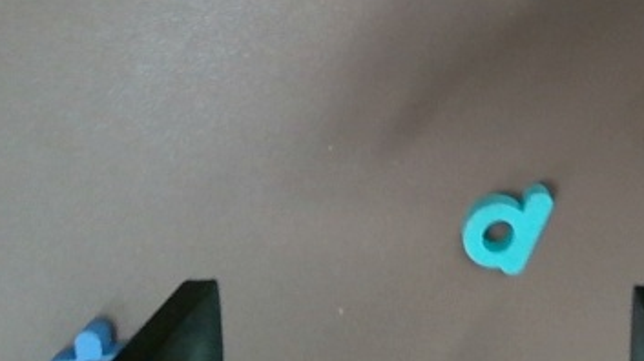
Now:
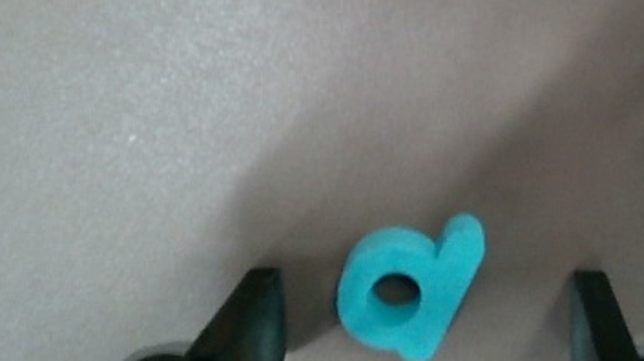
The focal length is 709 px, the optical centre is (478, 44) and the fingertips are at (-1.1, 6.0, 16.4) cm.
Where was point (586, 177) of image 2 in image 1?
[610, 155]
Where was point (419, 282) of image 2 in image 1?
[513, 225]
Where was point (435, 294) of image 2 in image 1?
[523, 232]
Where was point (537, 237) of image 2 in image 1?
[582, 192]
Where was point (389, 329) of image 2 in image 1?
[495, 255]
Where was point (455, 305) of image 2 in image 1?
[535, 239]
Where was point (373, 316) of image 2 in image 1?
[485, 247]
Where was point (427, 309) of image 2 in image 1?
[518, 241]
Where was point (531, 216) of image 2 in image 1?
[578, 179]
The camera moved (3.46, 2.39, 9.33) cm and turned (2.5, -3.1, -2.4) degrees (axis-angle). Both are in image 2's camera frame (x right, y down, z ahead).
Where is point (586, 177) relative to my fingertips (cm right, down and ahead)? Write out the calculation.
Same point in image 1: (610, 155)
Lens distortion: small
Without the rotation = (610, 155) rotated by (-2.5, 3.1, 2.4) degrees = (646, 195)
Disparity in x = 646 - 586 = 60 px
Pixels from centre = 646 - 478 = 168 px
Depth = (focal length * move right - pixels from centre * move ahead) / disparity = (709 * 3.46 - 168 * 9.33) / 60 = (2453.14 - 1567.44) / 60 = 885.7 / 60 = 14.8 cm
Right of the camera = (x - centre x) * depth / focal length = (586 - 478) * 14.8 / 709 = 2.3 cm
Down from the camera = (y - centre y) * depth / focal length = (177 - 44) * 14.8 / 709 = 2.8 cm
From the fingertips = (right, down, depth) - fingertips = (2.3, 2.8, 14.8) - (-1.1, 6.0, 16.4) = (3.4, -3.2, -1.6) cm
Between the fingers? no
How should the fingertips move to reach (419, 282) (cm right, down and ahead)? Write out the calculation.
Same point in image 1: (513, 225)
Lens distortion: small
Without the rotation = (513, 225) rotated by (-2.5, 3.1, 2.4) degrees = (544, 261)
Disparity in x = 544 - 419 = 125 px
Pixels from centre = 544 - 478 = 66 px
Depth = (focal length * move right - pixels from centre * move ahead) / disparity = (709 * 3.46 - 66 * 9.33) / 125 = (2453.14 - 615.78) / 125 = 1837.36 / 125 = 14.7 cm
Right of the camera = (x - centre x) * depth / focal length = (419 - 478) * 14.7 / 709 = -1.2 cm
Down from the camera = (y - centre y) * depth / focal length = (282 - 44) * 14.7 / 709 = 4.9 cm
From the fingertips = (right, down, depth) - fingertips = (-1.2, 4.9, 14.7) - (-1.1, 6.0, 16.4) = (-0.1, -1.1, -1.7) cm
Between the fingers? maybe
